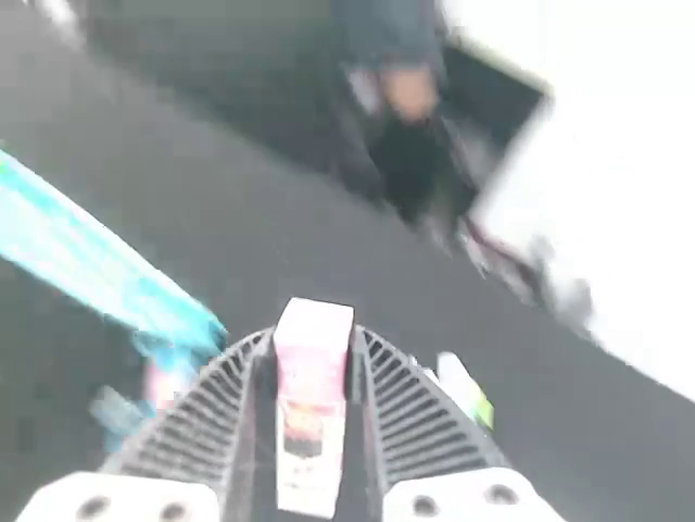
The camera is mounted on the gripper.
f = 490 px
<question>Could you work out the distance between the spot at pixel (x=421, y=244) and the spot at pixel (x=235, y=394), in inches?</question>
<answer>Around 15.8in, point to point.</answer>
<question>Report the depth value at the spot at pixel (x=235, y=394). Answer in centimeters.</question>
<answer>The camera is 9.9cm from the spot at pixel (x=235, y=394).</answer>
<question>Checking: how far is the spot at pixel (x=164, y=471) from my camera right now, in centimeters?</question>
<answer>Looks like 8.0cm.</answer>
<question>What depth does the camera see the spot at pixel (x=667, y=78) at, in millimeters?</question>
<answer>That's 1084mm.</answer>
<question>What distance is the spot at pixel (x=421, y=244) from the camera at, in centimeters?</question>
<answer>About 48.7cm.</answer>
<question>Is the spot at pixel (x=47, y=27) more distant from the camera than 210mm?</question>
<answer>yes</answer>
